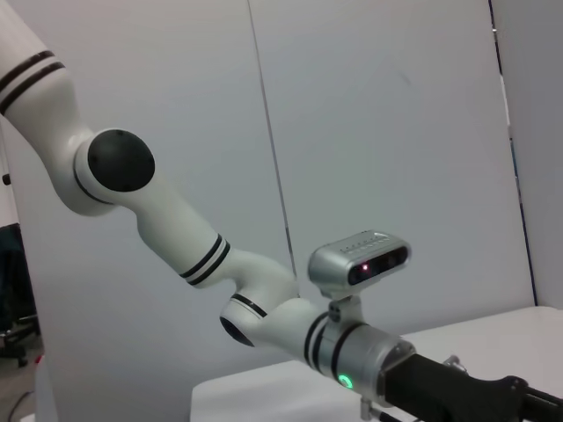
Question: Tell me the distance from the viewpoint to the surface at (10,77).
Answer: From the lens, the surface at (10,77) is about 48.9 centimeters away.

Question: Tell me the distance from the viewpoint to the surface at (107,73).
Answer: From the lens, the surface at (107,73) is about 83.6 centimeters away.

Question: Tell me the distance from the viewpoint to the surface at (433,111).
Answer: From the lens, the surface at (433,111) is about 91.6 centimeters away.

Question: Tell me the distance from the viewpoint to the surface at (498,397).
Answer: From the lens, the surface at (498,397) is about 41.2 centimeters away.

